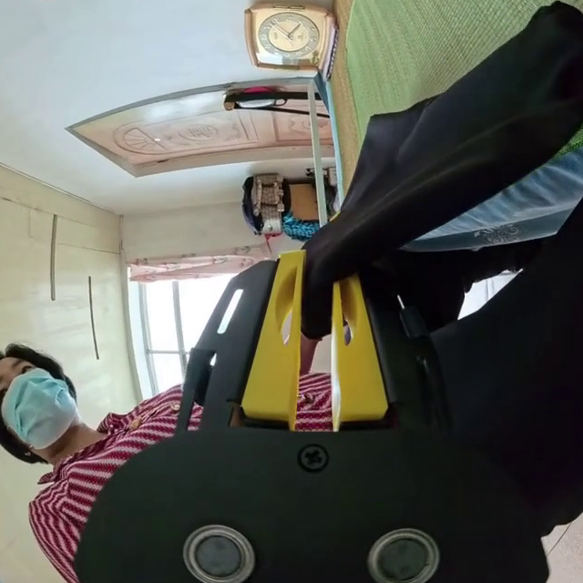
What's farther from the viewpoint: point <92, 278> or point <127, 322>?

point <127, 322>

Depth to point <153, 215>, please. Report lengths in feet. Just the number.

11.1

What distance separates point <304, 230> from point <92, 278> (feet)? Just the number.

9.5

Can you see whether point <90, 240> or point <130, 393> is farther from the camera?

point <130, 393>

